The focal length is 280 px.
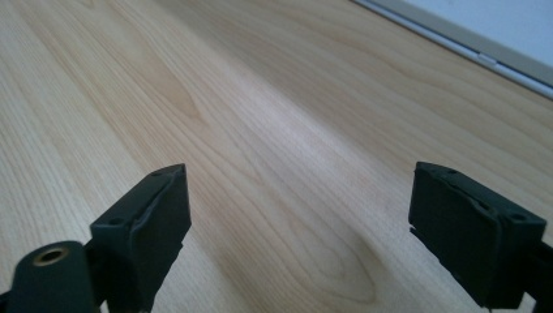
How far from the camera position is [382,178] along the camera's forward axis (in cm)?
14.1

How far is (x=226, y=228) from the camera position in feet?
0.427

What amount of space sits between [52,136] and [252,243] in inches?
5.27

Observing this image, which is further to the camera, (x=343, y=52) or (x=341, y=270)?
(x=343, y=52)

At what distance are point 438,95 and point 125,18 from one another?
0.750 feet

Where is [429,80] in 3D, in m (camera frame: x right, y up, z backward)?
(0.094, 0.047, -0.173)

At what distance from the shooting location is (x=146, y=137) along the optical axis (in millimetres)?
159

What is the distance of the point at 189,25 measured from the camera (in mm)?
210

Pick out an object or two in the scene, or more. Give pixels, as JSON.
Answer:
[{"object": "rack", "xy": [457, 44]}]

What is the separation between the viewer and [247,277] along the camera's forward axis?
119 millimetres

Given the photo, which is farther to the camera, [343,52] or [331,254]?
[343,52]

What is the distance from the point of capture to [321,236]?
12.7cm

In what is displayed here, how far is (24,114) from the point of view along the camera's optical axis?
6.77 inches

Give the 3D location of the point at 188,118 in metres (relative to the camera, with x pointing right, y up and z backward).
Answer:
(-0.051, 0.022, -0.166)

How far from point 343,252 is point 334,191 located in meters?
0.029

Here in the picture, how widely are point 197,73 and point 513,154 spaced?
185mm

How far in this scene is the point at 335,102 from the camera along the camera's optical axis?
0.550 feet
